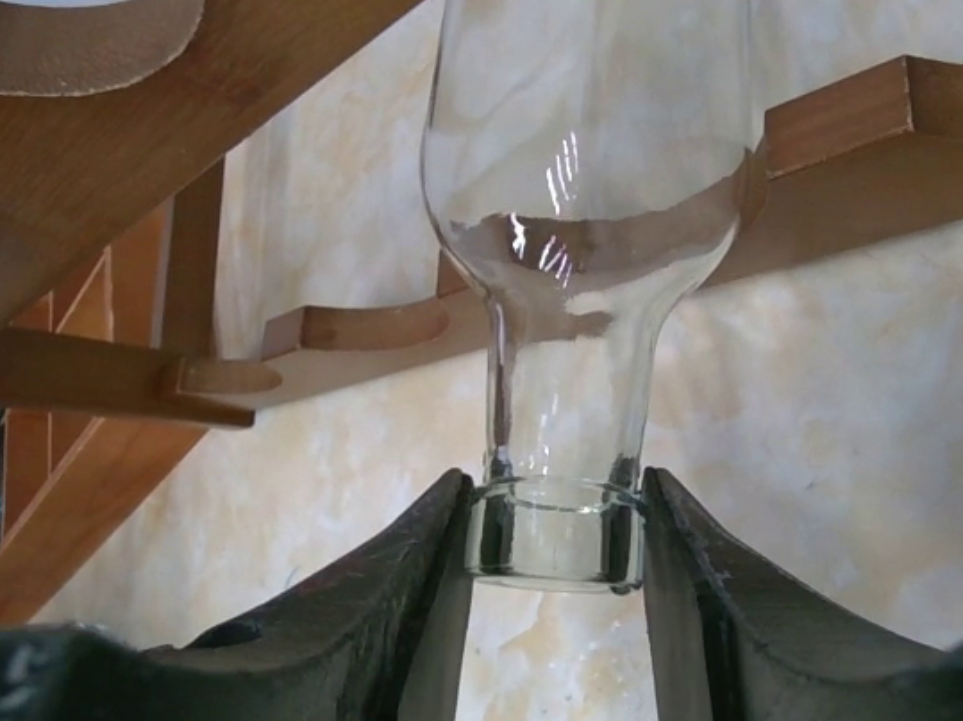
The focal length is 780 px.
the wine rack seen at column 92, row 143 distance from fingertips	97mm
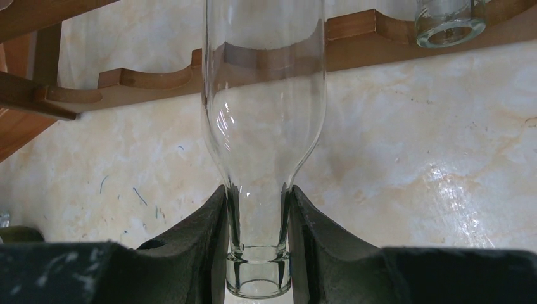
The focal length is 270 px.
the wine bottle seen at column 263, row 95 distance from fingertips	54mm
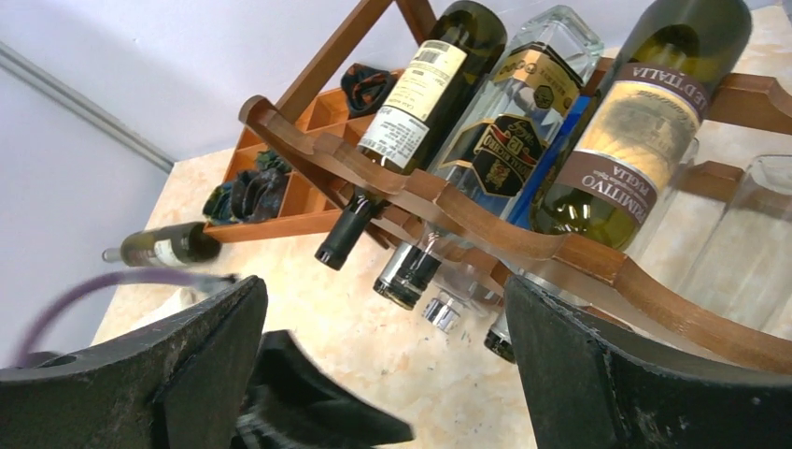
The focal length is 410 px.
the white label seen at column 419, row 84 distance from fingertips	278mm
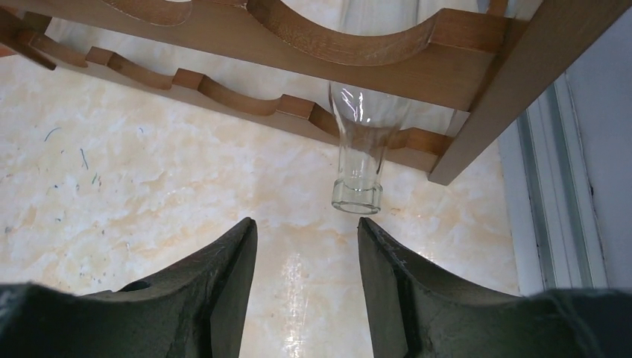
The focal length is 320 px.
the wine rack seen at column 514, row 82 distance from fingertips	97mm
